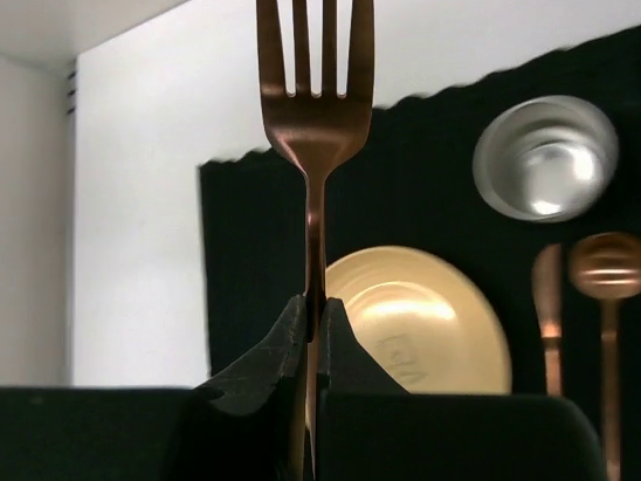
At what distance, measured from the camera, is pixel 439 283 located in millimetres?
377

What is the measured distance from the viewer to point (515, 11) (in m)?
0.380

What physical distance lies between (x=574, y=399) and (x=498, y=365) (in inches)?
2.29

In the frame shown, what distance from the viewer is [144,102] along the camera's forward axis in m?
0.631

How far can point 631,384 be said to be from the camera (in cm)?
31.0

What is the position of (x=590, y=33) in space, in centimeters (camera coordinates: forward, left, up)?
(34.9, -20.9, 16.1)

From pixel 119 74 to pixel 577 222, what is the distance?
2.042 ft

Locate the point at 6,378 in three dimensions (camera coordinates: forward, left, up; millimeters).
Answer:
(665, 452, -199)

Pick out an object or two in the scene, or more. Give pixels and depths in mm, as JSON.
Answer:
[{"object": "copper fork", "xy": [312, 114], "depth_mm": 122}]

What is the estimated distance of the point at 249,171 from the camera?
0.509m

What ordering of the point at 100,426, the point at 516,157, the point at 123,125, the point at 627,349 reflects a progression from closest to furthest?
the point at 100,426
the point at 627,349
the point at 516,157
the point at 123,125

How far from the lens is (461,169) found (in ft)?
1.273

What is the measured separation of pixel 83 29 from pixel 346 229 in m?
0.507

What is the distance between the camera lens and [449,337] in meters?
0.380

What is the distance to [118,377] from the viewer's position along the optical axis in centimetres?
61.8

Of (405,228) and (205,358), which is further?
(205,358)

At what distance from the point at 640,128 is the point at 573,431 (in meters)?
0.371

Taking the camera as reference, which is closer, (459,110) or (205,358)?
(459,110)
